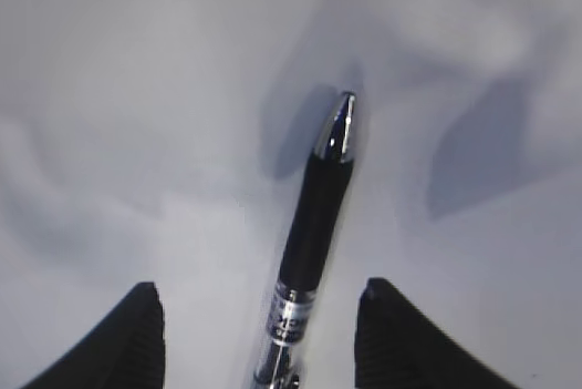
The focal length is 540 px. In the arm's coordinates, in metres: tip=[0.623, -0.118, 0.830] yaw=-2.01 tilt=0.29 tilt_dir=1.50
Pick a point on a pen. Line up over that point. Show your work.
Pen: at (305, 282)
Spot straight below the gripper: (286, 214)
Gap right in the image ≈ 0.008 m
Gap up in the image ≈ -0.013 m
Image right, in the arm's axes = (cos(yaw), sin(yaw)) = (cos(-2.01), sin(-2.01)) = (-0.425, -0.905)
Image up, in the arm's axes = (-sin(yaw), cos(yaw)) = (0.905, -0.425)
Move = gap right × image right + gap up × image up = 0.008 × (-0.425, -0.905) + (-0.013) × (0.905, -0.425) = (-0.015, -0.002) m
Goal = tip + move = (0.623, -0.118) + (-0.015, -0.002) = (0.608, -0.120) m
Length of the move = √((-0.015)² + (-0.002)²) = 0.015 m
Lined up before moving (within 0.02 m)? 0.015 < 0.02, so yes
